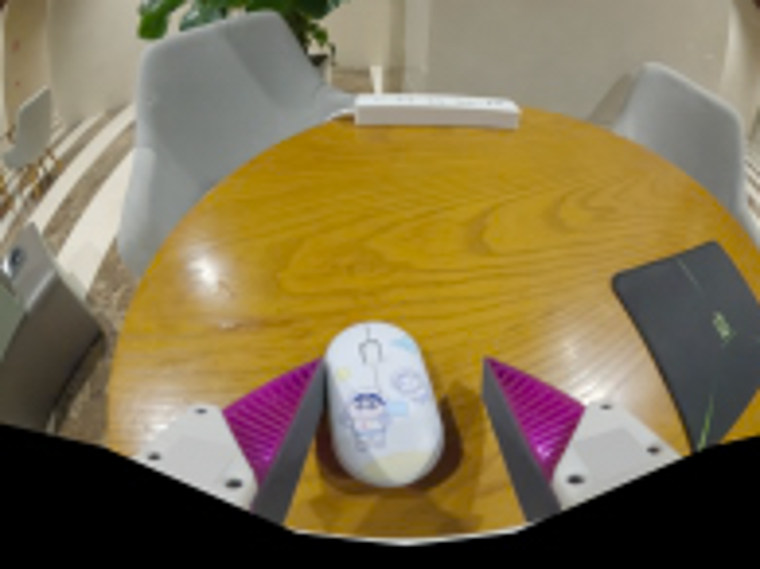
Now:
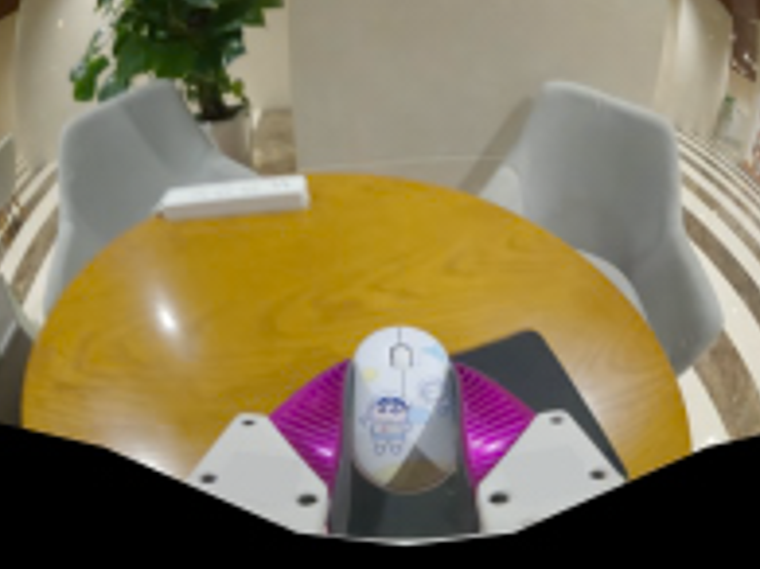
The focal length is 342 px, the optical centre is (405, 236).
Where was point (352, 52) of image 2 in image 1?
[490, 7]
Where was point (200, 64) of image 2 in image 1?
[301, 3]
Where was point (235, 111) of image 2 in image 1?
[320, 59]
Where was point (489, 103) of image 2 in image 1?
[596, 73]
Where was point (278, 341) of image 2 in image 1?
[567, 232]
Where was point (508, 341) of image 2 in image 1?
[706, 246]
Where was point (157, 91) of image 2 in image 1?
[261, 19]
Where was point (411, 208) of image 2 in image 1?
[600, 143]
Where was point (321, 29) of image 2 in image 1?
out of view
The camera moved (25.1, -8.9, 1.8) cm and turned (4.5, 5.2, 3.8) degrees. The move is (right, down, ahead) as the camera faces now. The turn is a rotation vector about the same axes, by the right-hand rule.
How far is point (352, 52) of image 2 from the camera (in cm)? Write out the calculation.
In image 1: (490, 7)
Lens distortion: too large to triangulate
Depth ~ 77.4 cm
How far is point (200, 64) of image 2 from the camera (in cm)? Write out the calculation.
In image 1: (301, 3)
Lens distortion: too large to triangulate
Depth ~ 99.0 cm
